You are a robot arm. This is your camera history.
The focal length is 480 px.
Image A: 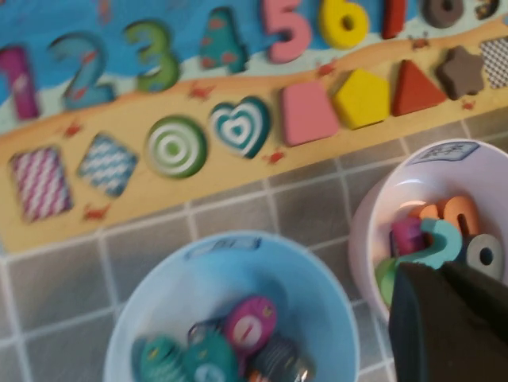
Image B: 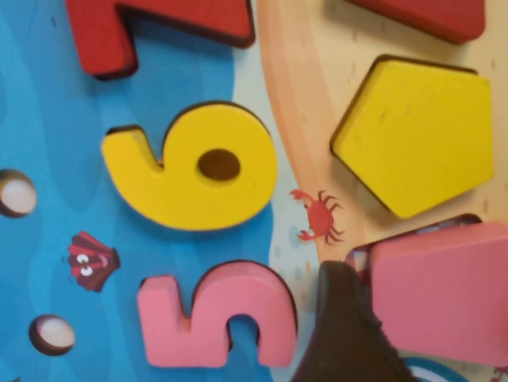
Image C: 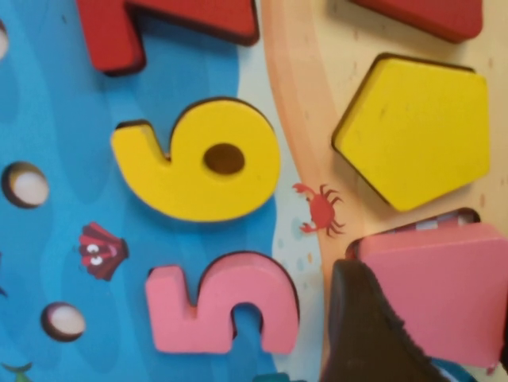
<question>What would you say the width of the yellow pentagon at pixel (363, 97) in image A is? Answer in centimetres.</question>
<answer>That'd be about 3.3 centimetres.</answer>
